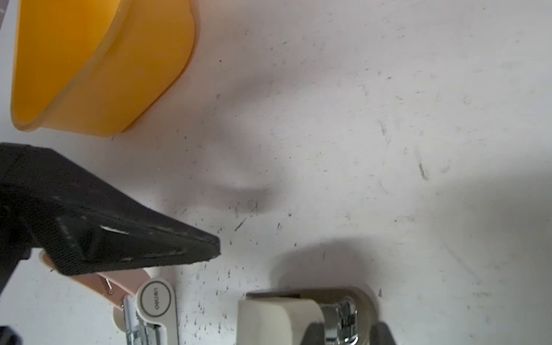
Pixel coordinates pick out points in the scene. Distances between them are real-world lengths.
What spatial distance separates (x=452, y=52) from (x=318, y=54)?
0.085m

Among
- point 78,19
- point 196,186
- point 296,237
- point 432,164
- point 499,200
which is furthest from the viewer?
point 78,19

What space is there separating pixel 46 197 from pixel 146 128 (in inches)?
7.08

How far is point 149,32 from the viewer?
259 millimetres

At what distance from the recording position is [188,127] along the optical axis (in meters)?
0.286

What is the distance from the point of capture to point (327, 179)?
0.635 ft

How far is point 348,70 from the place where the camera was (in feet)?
0.645

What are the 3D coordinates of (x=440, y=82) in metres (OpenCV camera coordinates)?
(0.082, -0.042, 0.159)

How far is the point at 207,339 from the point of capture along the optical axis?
0.766 ft

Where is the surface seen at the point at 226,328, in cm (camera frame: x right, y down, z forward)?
(-2.6, 8.6, 22.4)

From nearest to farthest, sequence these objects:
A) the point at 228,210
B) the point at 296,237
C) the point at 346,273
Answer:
the point at 346,273, the point at 296,237, the point at 228,210

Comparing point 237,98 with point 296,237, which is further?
point 237,98

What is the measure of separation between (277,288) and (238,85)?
5.27 inches

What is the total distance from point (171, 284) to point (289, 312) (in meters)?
0.151

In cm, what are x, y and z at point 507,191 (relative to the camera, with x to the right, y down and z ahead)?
(9.9, 0.8, 13.3)

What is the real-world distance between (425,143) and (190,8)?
247mm

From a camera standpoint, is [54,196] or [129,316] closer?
[54,196]

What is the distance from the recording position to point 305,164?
20.6cm

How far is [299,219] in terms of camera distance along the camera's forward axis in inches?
7.95

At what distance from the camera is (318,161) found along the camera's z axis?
200 millimetres

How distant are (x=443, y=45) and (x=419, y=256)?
3.92 inches

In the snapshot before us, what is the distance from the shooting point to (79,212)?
0.154 metres

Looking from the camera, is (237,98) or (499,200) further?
(237,98)
